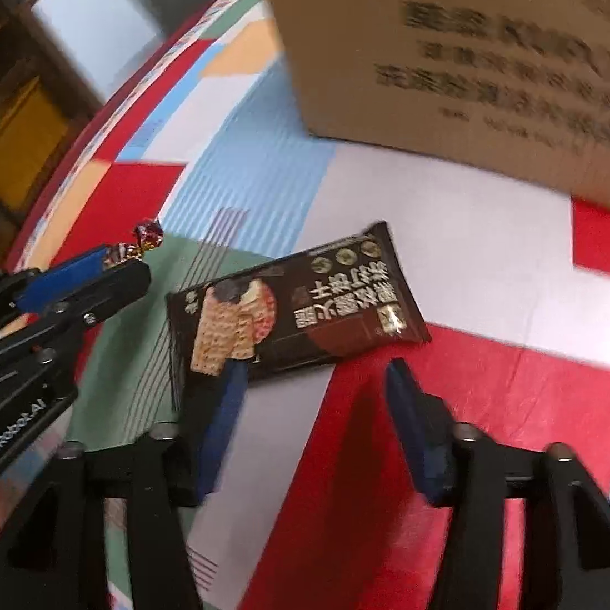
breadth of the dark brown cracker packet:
0.045m
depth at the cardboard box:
0.090m
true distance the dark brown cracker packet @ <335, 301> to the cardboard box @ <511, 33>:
0.128m
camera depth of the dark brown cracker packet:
0.129m
